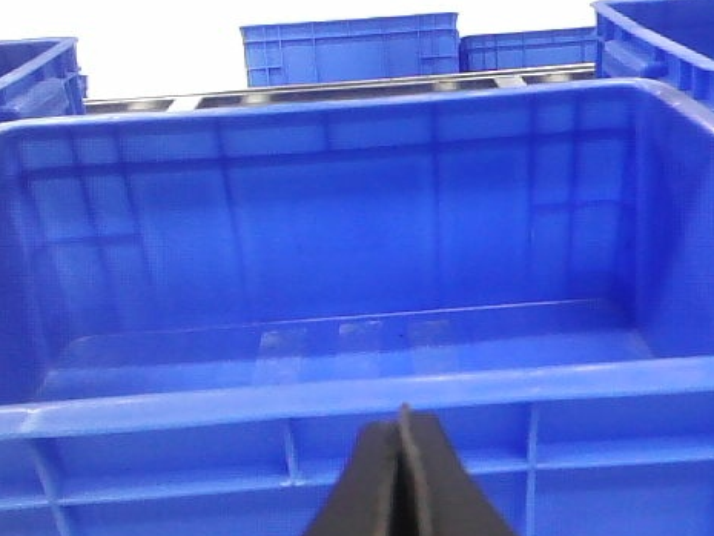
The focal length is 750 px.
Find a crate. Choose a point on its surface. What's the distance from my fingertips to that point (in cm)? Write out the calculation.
Where the fingertips would meet: pixel (399, 474), depth ≈ 11.7 cm
Crate: pixel (418, 43), depth ≈ 140.8 cm
Ahead = object depth - fingertip depth = 140.8 - 11.7 = 129.1 cm
Right of the fingertips ≈ 4.2 cm
Down from the fingertips ≈ -45.3 cm
Distance = √(ahead² + right² + down²) = √(129.1² + 4.2² + (-45.3)²) = 136.9 cm
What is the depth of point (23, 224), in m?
0.48
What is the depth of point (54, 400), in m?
0.47
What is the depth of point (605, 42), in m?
0.71
